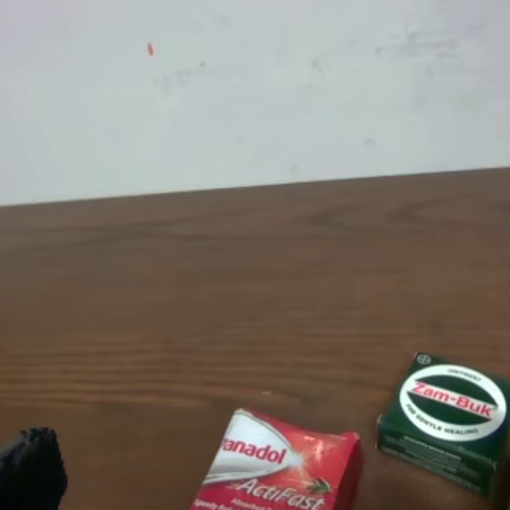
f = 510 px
Answer right or left: where is the box at 452,415 relative to the packet in the photo? Right.
fingertips past the box at 452,415 after moving the gripper 0.28 m forward? Write 1 for yes and 0 for no. 1
